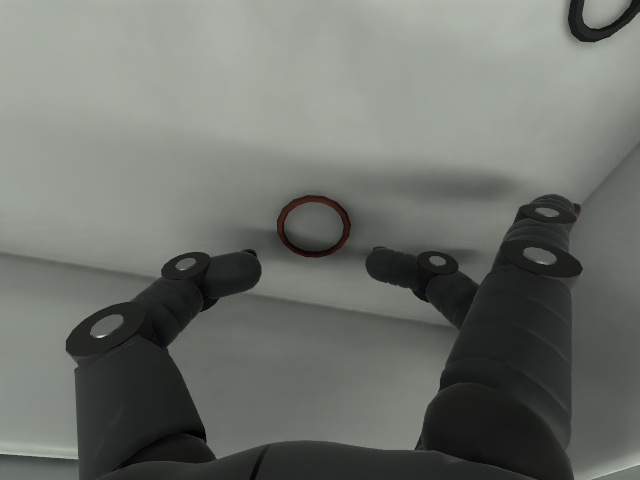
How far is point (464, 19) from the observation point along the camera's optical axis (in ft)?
0.31

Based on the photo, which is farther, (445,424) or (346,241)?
(346,241)

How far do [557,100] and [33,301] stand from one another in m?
0.27

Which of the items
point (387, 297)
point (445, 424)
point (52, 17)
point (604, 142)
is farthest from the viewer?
point (387, 297)

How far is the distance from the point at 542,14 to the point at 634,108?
6.3cm

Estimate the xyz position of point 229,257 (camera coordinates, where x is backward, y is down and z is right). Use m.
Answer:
(-0.112, 0.008, -0.039)

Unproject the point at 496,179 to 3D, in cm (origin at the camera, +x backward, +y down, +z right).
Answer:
(-13.0, -3.1, 8.9)

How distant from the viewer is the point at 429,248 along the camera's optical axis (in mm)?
156

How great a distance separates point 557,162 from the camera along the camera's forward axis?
12.5cm

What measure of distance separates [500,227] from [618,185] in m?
0.05

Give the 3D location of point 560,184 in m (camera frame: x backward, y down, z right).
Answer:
(-0.132, -0.028, 0.123)

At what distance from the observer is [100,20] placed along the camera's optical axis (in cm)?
9.5

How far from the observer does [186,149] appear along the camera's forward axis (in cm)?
12.2

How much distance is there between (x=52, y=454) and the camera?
3.90 inches

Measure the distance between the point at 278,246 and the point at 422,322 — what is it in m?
0.13

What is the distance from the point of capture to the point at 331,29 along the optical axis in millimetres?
96

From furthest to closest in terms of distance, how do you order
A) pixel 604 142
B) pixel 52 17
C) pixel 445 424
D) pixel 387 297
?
1. pixel 387 297
2. pixel 604 142
3. pixel 52 17
4. pixel 445 424

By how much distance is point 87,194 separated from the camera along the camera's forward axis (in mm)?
136

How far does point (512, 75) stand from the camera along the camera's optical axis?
104 millimetres

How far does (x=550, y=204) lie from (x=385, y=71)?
8.1 centimetres

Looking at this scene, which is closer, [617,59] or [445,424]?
[445,424]

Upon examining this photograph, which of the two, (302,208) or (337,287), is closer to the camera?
(302,208)
